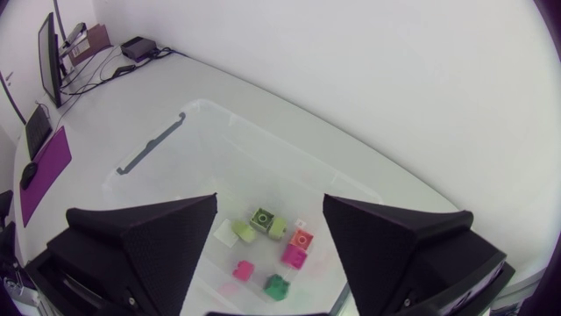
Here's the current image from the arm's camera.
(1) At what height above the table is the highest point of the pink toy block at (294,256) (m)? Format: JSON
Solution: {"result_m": 0.019}
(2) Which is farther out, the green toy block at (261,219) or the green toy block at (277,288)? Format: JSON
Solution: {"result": "green toy block at (261,219)"}
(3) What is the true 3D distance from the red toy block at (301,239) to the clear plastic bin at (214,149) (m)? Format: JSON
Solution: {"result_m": 0.207}
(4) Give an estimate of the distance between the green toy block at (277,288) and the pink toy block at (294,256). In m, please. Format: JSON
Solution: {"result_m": 0.065}
